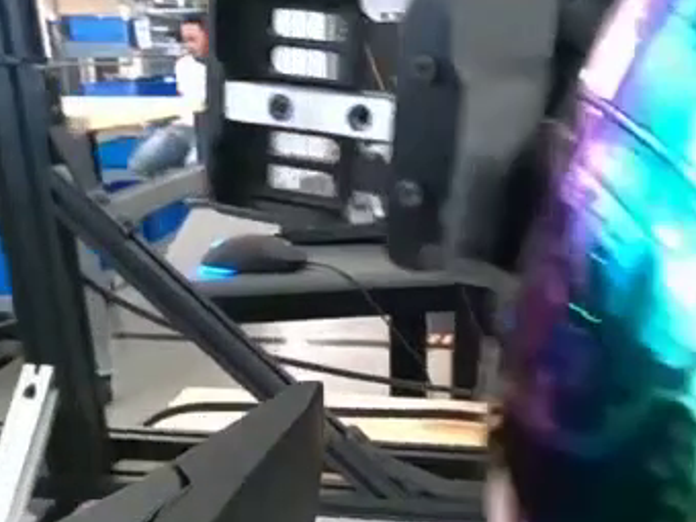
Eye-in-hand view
Query: Using depth, how far is the surface at (467,168) from the surface at (5,508), in inches? Reply in plain English.
Result: Measured in 3D, the distance from the surface at (467,168) to the surface at (5,508) is 16.1 in.
Query: Order the surface at (265,103) and the surface at (500,107) by distance to the camera: which is closest? Reply in plain English.
Result: Between the surface at (265,103) and the surface at (500,107), the one closer to the camera is the surface at (500,107).
Query: Which one's nearer, the surface at (467,168) or the surface at (572,168)? Reply in plain English.
Result: Comparing the surface at (467,168) with the surface at (572,168), the nearer to the camera is the surface at (572,168).
Query: Give the depth of the surface at (281,138) relative to the camera. In inches, please. Reply in plain English.
Result: The camera sees the surface at (281,138) at a depth of 6.7 in.
Query: Along the viewing direction, how far away is the surface at (5,508), in inches? Reply in plain English.
Result: The range from the camera to the surface at (5,508) is 16.5 in.
